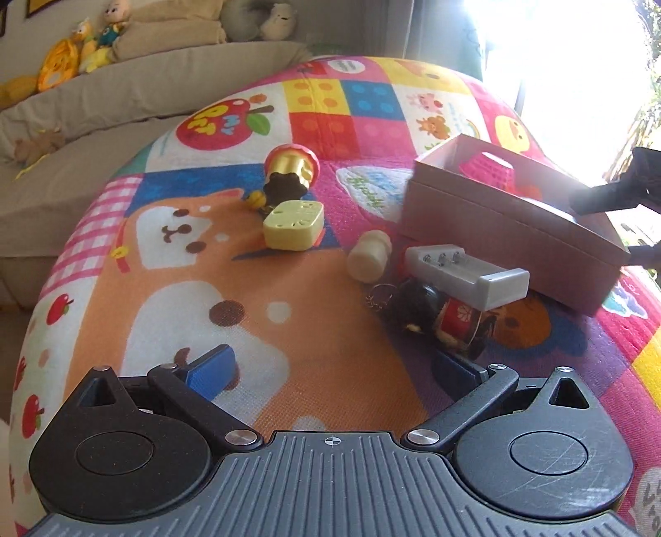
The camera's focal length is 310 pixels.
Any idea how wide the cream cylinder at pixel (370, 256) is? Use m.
Roughly 0.03 m.
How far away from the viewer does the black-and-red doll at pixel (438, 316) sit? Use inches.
Roughly 7 in.
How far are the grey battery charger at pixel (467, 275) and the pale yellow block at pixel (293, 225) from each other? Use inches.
Roughly 5 in.
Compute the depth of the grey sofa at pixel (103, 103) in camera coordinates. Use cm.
Roughly 83 cm.
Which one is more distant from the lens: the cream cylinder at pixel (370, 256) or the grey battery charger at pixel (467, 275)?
The cream cylinder.
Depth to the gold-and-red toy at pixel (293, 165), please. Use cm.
Roughly 27 cm.
